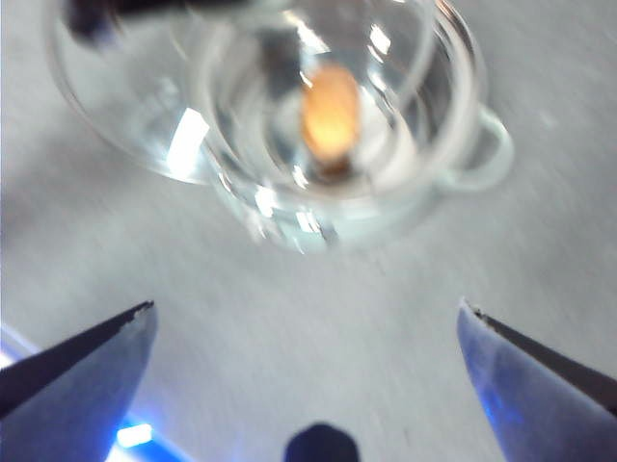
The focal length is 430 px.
Query: Which side of the image would the tan potato move toward on its way to the lid, the left or the right?
[1] right [2] left
Result: [2] left
Query: For the pot @ <472, 164> to reach the location of the tan potato @ <330, 113>, what distances along the camera's left/right, up/down and forward/back are needed?
[1] right by 15.9 cm; down by 3.2 cm; back by 8.9 cm [2] right by 15.9 cm; up by 3.2 cm; back by 8.9 cm [3] left by 15.9 cm; down by 3.2 cm; back by 8.9 cm [4] left by 15.9 cm; up by 3.2 cm; back by 8.9 cm
Result: [4] left by 15.9 cm; up by 3.2 cm; back by 8.9 cm
Query: Is the tan potato too wide for the robot's fingers, which open to 2.5 cm?
[1] Yes [2] No
Result: [1] Yes
